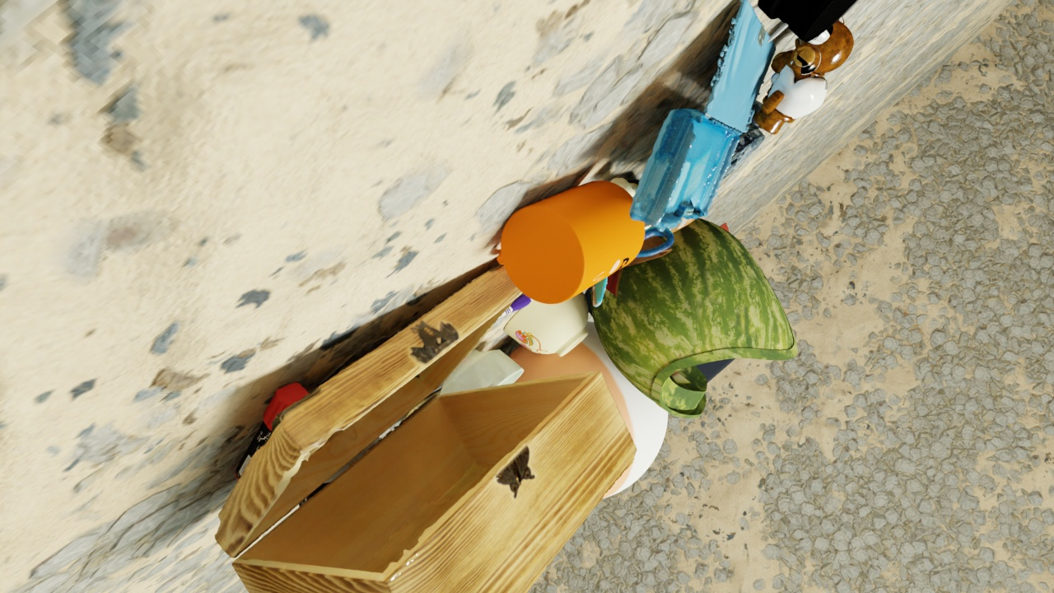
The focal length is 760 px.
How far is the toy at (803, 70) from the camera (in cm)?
68.7
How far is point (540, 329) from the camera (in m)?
0.954
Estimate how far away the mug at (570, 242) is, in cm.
61.6
